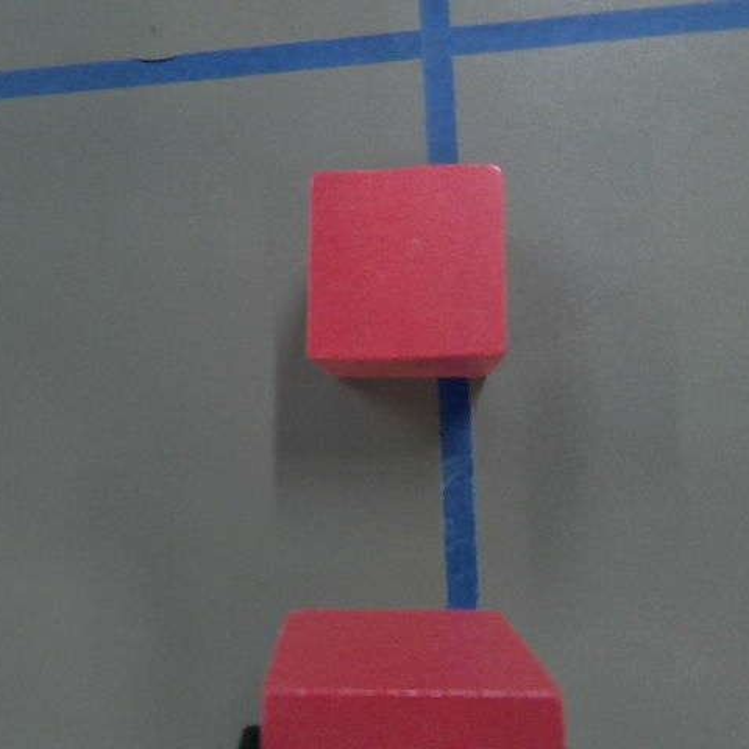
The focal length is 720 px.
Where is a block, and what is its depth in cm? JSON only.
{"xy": [406, 273], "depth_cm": 18.4}
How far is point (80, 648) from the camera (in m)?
0.234
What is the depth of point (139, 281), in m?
0.244
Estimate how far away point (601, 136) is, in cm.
23.1
